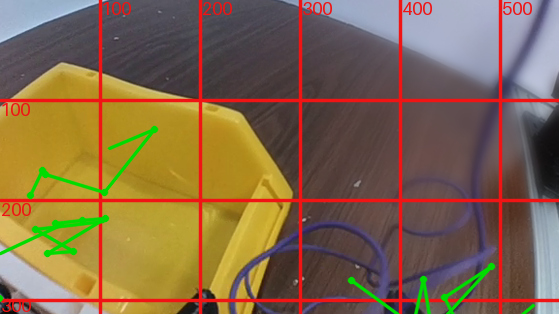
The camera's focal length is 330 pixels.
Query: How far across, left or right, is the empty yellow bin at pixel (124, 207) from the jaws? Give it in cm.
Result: 12.0 cm to the left.
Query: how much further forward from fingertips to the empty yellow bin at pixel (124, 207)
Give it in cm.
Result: 9.8 cm.
